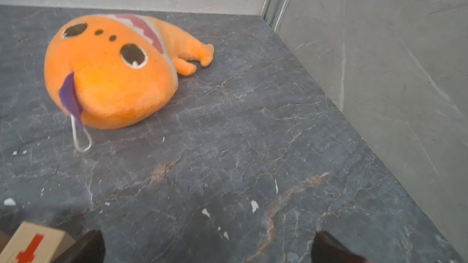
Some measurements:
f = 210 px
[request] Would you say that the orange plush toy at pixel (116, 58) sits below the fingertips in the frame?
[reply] no
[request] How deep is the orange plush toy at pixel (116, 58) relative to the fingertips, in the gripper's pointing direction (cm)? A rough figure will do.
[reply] 11 cm
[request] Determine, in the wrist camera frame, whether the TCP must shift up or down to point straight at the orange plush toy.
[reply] up
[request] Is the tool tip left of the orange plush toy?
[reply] no
